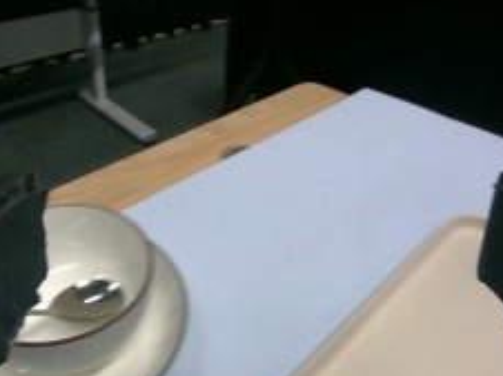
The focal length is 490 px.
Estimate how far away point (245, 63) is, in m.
1.683
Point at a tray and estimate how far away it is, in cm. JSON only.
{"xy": [426, 372], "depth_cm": 31.8}
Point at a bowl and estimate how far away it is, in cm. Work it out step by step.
Position in the image: (99, 245)
Edge pixels: (65, 374), (108, 210)
Apparent size = sqrt((108 - 65)**2 + (374 - 210)**2) = 170 px
Physical size ~ 10.9 cm
Depth = focal length * physical size / apparent size = 490 * 10.9 / 170 = 31.4 cm
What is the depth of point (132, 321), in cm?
27.7
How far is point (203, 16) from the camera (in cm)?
278.3
